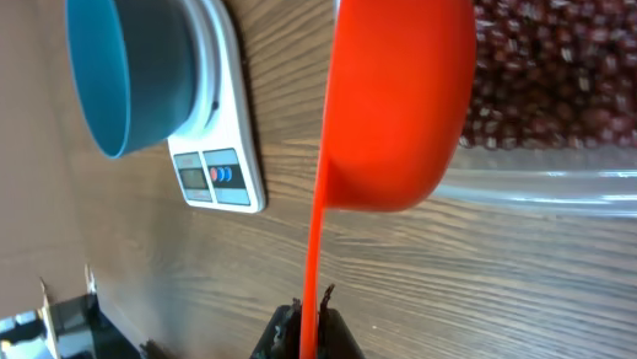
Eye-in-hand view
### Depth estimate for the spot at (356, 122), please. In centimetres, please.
~9.3 centimetres

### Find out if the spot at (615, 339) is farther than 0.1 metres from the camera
yes

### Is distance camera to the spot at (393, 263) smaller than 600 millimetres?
yes

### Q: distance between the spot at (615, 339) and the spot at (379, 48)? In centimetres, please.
~18.1 centimetres

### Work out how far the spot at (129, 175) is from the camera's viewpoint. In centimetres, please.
~65.1 centimetres

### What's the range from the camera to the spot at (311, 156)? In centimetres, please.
~31.1 centimetres

